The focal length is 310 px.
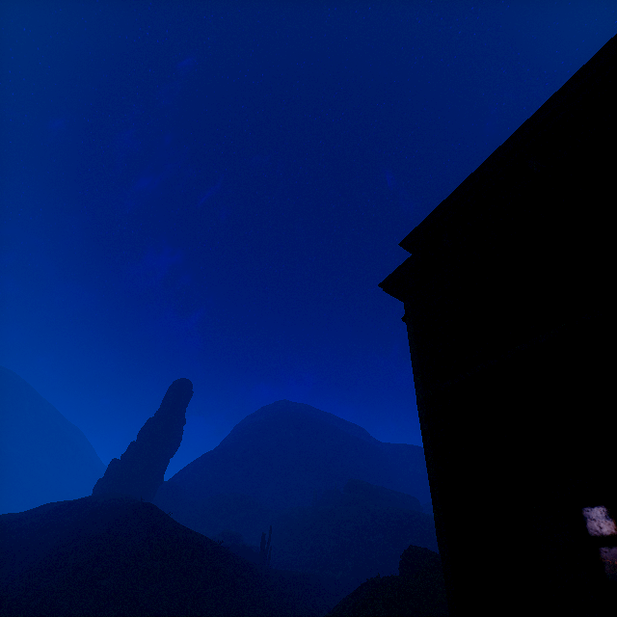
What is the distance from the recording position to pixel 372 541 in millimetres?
50125

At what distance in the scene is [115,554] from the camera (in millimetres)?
31484

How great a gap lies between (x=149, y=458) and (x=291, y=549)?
33.2 meters

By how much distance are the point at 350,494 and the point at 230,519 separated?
26683 mm

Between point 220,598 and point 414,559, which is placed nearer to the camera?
point 414,559

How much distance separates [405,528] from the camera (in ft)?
169

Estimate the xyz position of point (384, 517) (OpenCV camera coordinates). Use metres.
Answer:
(13.34, 36.79, 54.38)

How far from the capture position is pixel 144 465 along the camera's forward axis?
204 feet

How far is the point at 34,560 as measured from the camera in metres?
32.8

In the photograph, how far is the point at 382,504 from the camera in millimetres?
63219

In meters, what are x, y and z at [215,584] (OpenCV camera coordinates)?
(-9.08, 26.94, 30.09)

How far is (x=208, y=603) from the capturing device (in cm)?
2803

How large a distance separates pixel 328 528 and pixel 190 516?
33919 millimetres

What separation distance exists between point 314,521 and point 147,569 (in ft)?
122

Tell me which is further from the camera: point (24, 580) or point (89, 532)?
point (89, 532)

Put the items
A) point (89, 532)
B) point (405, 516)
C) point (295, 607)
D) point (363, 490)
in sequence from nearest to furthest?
1. point (295, 607)
2. point (89, 532)
3. point (405, 516)
4. point (363, 490)

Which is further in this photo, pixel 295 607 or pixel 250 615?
pixel 295 607

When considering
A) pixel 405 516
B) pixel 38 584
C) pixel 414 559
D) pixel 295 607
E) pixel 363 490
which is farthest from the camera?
pixel 363 490

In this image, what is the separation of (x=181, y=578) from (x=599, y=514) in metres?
37.5

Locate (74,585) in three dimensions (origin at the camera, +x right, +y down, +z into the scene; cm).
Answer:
(-2073, 2458, 2736)

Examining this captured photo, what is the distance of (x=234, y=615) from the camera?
28109 millimetres

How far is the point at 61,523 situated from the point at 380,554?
45.4 m

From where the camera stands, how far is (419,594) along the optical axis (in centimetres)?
1766
